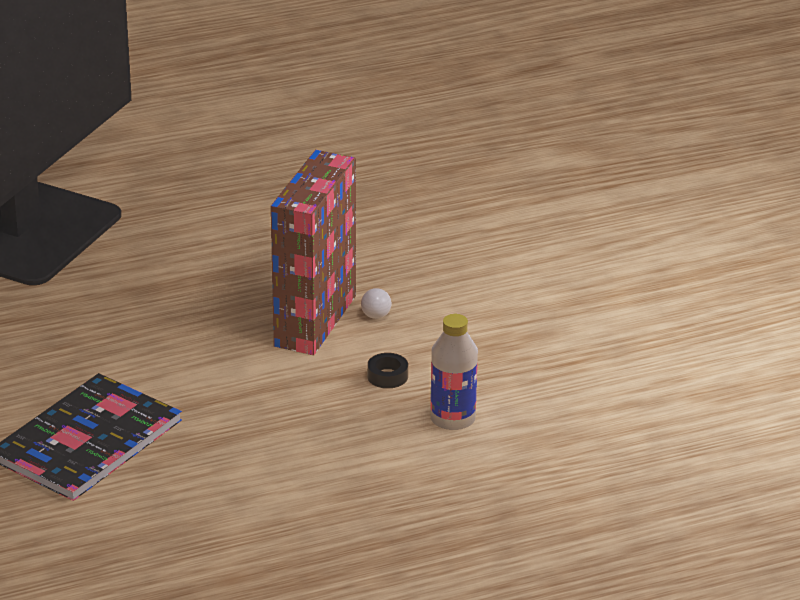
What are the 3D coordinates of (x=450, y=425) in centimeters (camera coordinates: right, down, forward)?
(6.2, 15.4, 311.8)

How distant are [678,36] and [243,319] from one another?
1025mm

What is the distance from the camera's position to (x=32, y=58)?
11.006ft

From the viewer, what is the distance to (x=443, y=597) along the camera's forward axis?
2.859 meters

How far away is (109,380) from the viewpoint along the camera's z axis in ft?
10.425

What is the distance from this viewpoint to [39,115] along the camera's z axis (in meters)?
3.408

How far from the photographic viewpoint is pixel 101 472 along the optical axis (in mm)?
3029

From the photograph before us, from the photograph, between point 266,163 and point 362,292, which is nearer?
point 362,292

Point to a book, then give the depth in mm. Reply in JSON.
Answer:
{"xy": [86, 436], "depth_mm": 3080}

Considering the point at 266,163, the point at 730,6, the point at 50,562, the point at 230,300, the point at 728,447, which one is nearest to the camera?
the point at 50,562

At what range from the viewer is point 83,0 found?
343.2 centimetres

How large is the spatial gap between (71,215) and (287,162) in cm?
33.6

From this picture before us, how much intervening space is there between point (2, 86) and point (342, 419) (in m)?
0.640

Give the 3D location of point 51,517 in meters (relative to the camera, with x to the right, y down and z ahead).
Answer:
(-0.408, 0.255, 2.972)

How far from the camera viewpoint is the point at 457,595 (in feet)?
9.391

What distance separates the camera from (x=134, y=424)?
3.101 m

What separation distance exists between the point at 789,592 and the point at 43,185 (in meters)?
1.275
